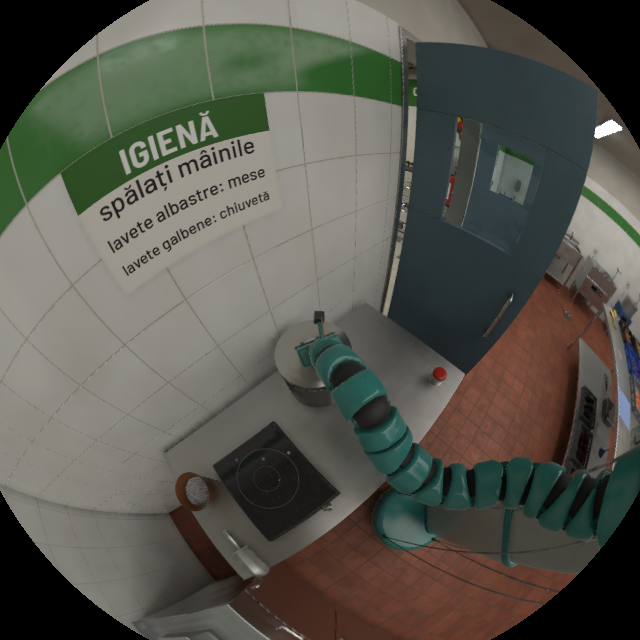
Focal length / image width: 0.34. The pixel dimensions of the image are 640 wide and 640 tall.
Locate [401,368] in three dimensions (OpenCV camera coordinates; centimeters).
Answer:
(33.5, 19.9, 84.0)

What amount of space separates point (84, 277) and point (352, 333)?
960mm

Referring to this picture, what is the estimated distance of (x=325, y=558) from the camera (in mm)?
848

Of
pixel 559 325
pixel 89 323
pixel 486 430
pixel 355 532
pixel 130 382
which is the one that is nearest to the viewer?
pixel 89 323

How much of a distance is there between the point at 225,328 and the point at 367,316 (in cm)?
66.6

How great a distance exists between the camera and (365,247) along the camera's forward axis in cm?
85.1

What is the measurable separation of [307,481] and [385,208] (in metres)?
1.030

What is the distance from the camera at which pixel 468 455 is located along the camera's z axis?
1.211 m

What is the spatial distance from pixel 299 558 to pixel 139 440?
1351mm

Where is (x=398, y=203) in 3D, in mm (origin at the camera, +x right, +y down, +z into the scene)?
(341, -505, 814)

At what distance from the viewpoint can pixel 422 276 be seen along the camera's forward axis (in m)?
1.007

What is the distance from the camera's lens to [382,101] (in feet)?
1.429

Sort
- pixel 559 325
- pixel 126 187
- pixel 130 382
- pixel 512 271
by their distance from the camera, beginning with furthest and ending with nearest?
pixel 559 325
pixel 512 271
pixel 130 382
pixel 126 187

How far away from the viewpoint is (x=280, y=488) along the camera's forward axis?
0.529 meters

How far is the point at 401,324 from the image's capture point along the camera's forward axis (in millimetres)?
1341

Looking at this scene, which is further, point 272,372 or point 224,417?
point 272,372

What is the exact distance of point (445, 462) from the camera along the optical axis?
122.1 cm

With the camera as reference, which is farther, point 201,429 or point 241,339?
point 201,429

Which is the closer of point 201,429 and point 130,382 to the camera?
point 130,382

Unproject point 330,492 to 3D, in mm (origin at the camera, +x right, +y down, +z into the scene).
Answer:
(32, 520, 516)

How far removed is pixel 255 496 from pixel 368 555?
4.035ft

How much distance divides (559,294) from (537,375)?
2327mm

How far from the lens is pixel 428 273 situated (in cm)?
96.7
